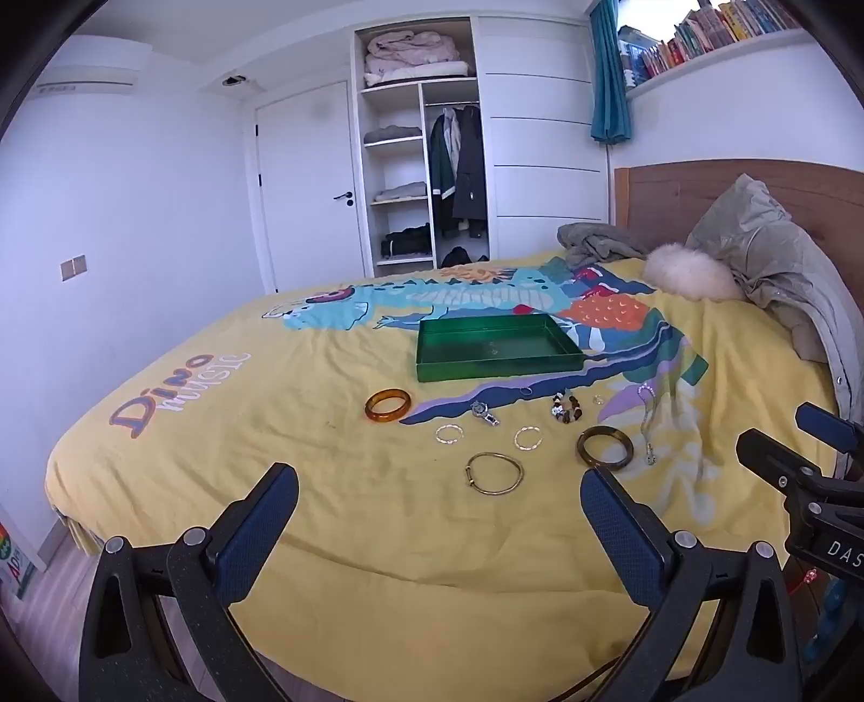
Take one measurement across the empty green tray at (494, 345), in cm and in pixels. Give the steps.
Actual span ≈ 31.9 cm
Opposite edges: (416, 351), (572, 340)
Span in pixels = √((572 − 416)² + (351 − 340)²) = 156 px
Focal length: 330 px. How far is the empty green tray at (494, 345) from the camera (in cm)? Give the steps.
Distance from the camera = focal length × actual span ÷ span in pixels = 330 × 31.9 ÷ 156 = 67.5 cm
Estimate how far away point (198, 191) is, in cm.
161.0
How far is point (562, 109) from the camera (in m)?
1.371
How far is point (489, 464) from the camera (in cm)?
39.8
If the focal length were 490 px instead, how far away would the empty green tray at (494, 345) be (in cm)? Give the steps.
Distance from the camera = focal length × actual span ÷ span in pixels = 490 × 31.9 ÷ 156 = 100.2 cm
